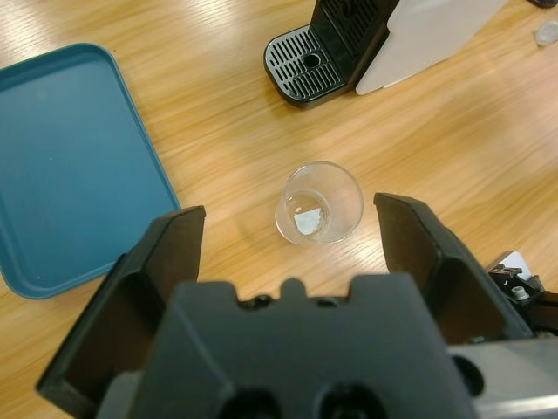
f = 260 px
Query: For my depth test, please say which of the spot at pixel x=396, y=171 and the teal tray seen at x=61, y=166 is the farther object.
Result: The spot at pixel x=396, y=171 sits farther back.
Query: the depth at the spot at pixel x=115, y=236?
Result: Maybe 0.263 m.
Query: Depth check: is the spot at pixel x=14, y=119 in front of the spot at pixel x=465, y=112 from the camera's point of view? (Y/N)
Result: Y
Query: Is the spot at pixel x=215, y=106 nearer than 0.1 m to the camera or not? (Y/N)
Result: N
